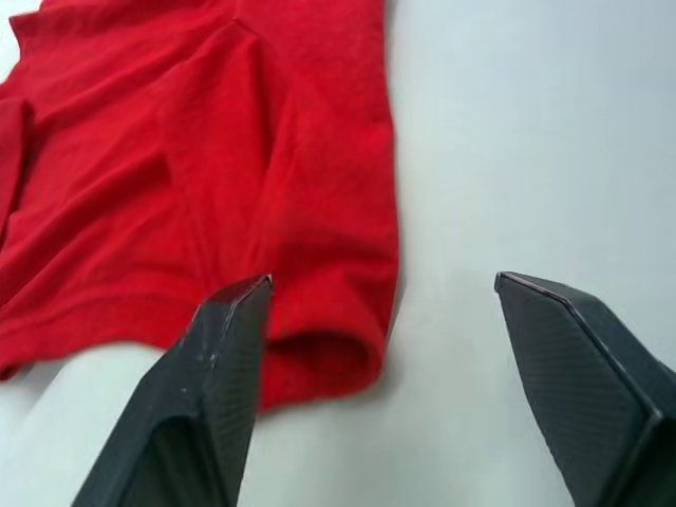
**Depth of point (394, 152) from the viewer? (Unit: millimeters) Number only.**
155

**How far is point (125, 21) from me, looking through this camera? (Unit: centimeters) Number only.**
25.6

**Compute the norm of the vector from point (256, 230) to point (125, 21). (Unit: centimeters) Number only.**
20.2

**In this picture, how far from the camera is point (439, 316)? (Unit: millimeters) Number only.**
119

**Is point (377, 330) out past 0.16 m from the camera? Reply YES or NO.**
NO

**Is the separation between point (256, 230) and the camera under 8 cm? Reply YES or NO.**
NO

